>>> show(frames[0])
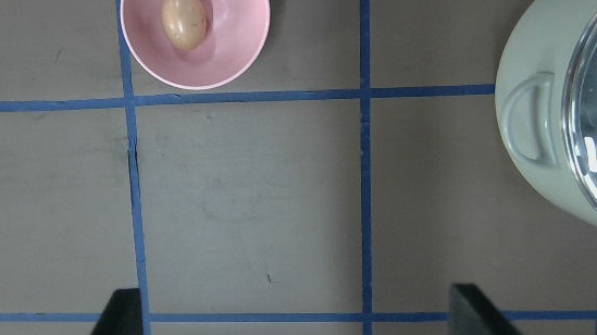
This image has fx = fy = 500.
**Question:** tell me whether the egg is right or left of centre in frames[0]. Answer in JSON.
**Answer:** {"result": "left"}

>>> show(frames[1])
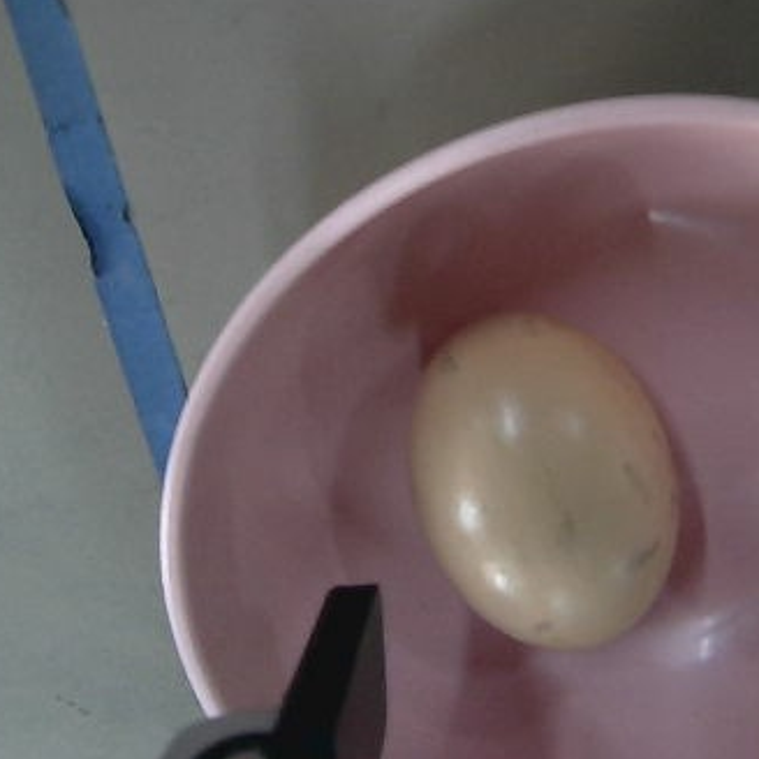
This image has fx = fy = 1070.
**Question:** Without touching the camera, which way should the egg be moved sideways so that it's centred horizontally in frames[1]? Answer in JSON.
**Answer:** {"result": "left"}

